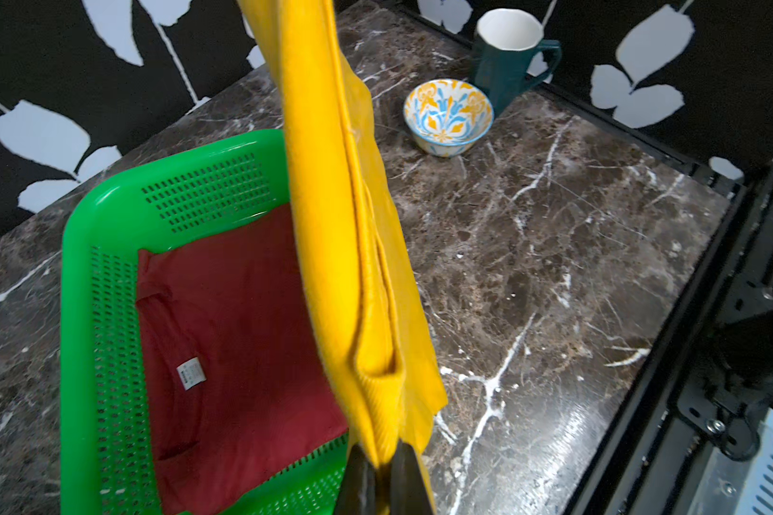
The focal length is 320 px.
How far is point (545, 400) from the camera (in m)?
0.349
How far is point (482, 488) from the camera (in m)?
0.317
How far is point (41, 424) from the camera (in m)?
0.338
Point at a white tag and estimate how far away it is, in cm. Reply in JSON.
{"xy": [190, 371], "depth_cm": 33.7}
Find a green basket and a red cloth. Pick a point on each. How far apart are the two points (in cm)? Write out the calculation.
Green basket: pixel (199, 193), depth: about 38.0 cm
Red cloth: pixel (221, 304), depth: about 37.4 cm
Gap across the image: about 12.6 cm
Depth gap = 38.0 - 37.4 = 0.6 cm
Total distance = sqrt(gap across the image^2 + depth gap^2) = sqrt(12.6^2 + 0.6^2) = 12.6 cm
